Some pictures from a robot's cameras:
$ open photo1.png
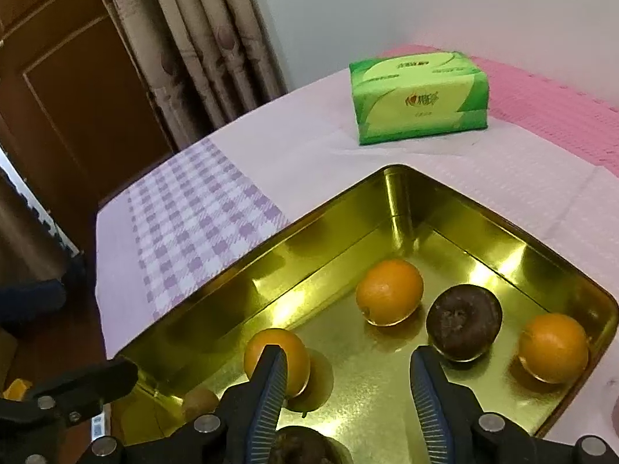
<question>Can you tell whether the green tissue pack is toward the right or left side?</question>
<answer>Right</answer>
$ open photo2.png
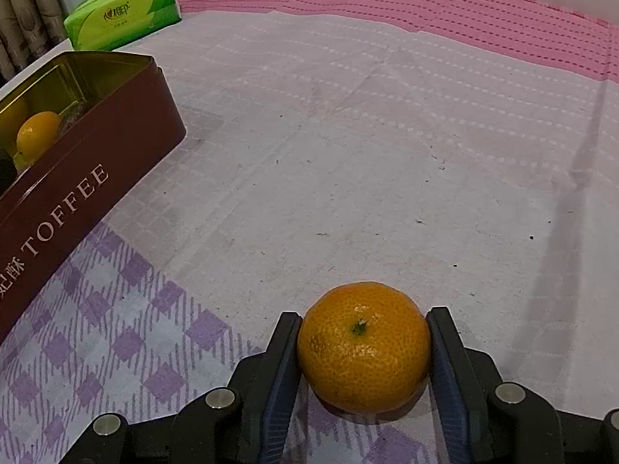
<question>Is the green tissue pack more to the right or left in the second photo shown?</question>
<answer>Left</answer>
